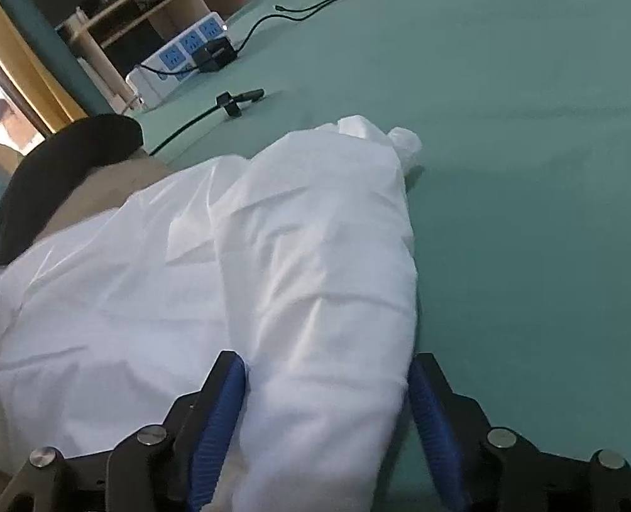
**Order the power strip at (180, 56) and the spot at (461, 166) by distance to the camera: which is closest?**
Looks like the spot at (461, 166).

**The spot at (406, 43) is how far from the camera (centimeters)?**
About 31.0 cm.

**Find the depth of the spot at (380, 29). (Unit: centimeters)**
Approximately 35.7 cm.

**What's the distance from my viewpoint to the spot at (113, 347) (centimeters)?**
It's 14.4 cm away.

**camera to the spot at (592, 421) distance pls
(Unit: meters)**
Maybe 0.091 m.

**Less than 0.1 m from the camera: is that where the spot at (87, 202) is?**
Nope.

